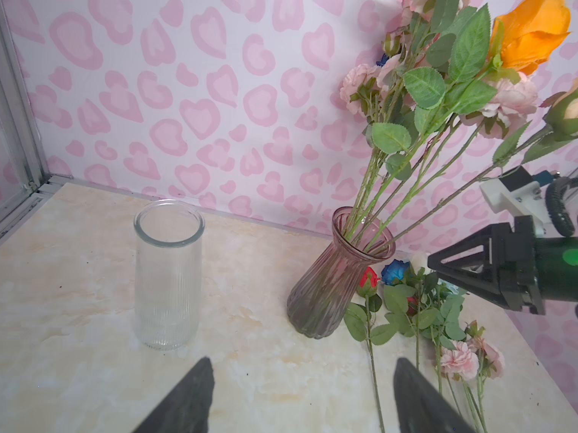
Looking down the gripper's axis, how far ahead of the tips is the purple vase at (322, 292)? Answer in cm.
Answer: 25.1 cm
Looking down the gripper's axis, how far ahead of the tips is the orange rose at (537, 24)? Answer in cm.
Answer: 22.7 cm
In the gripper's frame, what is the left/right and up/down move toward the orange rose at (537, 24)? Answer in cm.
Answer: right by 22.4 cm, up by 13.9 cm
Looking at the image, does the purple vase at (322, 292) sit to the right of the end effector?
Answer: yes
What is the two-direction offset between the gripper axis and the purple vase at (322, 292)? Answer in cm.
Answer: right by 3.7 cm, down by 17.7 cm
